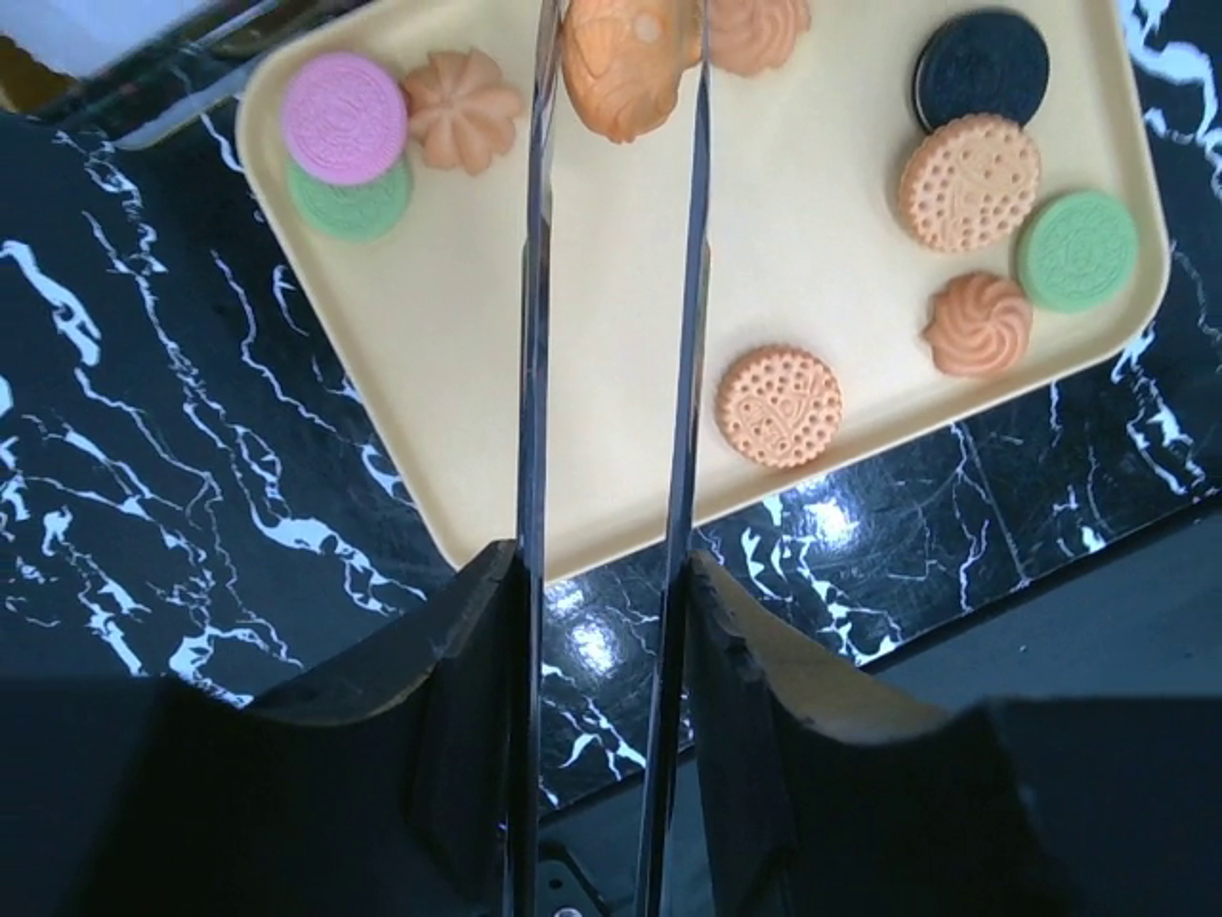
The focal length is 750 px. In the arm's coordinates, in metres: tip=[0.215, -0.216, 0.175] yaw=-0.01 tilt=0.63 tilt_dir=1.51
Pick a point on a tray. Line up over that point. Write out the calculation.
Tray: at (860, 287)
Going straight down, the gripper lands at: (593, 423)
Offset right in the picture ≈ 0.104 m
Offset up in the picture ≈ 0.056 m
Picture right, in the arm's axes = (cos(yaw), sin(yaw)) = (cos(-0.01), sin(-0.01)) = (1.000, -0.010)
Picture up, in the arm's axes = (-sin(yaw), cos(yaw)) = (0.010, 1.000)
Move = offset right × picture right + offset up × picture up = 0.104 × (1.000, -0.010) + 0.056 × (0.010, 1.000) = (0.105, 0.055) m
Goal = tip + move = (0.215, -0.216) + (0.105, 0.055) = (0.320, -0.161) m
Distance to move = √(0.105² + 0.055²) = 0.119 m
Lined up before moving (within 0.02 m)? 0.119 ≥ 0.02, so no
